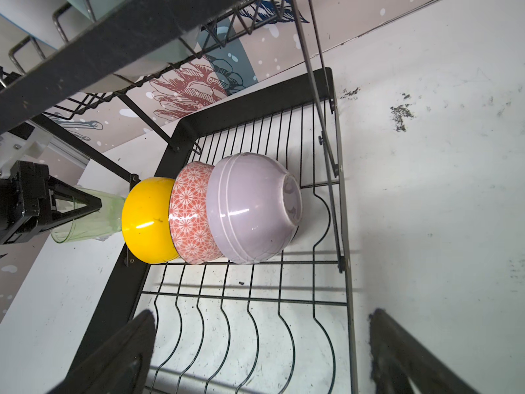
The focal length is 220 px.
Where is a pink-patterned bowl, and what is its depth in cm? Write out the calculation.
Location: (196, 248)
Edge pixels: (188, 164), (198, 263)
Span in pixels = sqrt((198 - 188)^2 + (263 - 164)^2) = 100 px
Physical span ≈ 10.4 cm
Distance from the camera = focal length * physical span / span in pixels = 220 * 10.4 / 100 = 22.9 cm
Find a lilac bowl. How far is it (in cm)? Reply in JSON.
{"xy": [253, 190], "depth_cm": 19.8}
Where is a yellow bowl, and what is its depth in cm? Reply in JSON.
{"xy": [146, 206], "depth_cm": 25.8}
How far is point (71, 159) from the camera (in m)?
0.717
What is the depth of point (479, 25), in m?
0.318
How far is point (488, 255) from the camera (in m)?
0.194
